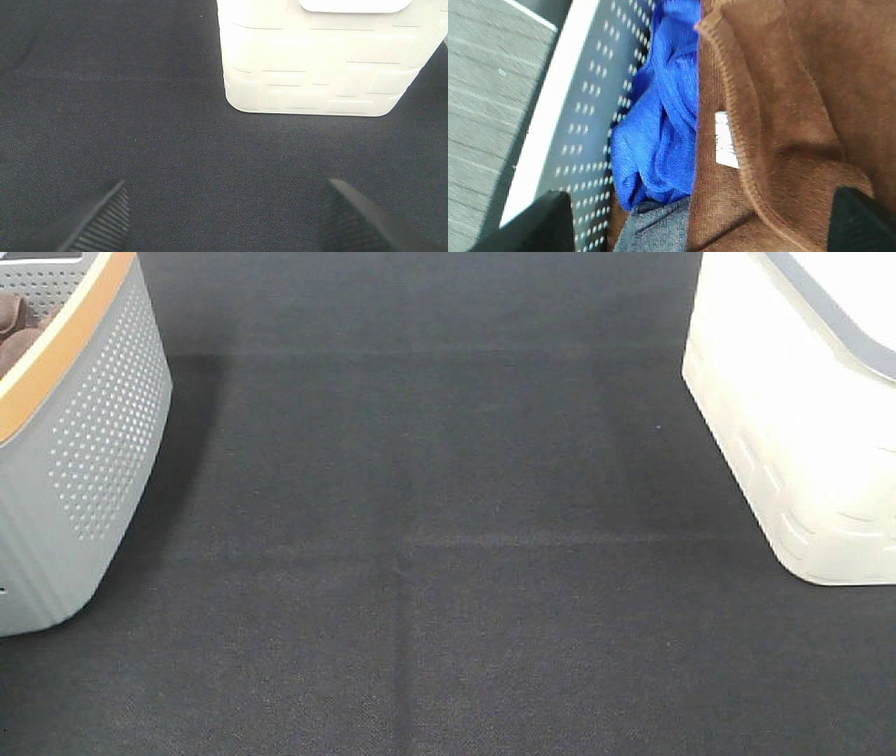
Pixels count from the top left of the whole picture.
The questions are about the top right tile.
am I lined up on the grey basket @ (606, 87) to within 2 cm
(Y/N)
N
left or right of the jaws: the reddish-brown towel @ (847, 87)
right
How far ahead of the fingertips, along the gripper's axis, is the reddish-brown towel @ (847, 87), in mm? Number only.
141
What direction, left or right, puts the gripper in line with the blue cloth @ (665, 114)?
left
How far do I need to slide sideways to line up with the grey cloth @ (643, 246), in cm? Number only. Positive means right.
-3.0
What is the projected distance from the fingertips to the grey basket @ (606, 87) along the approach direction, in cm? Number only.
12.5
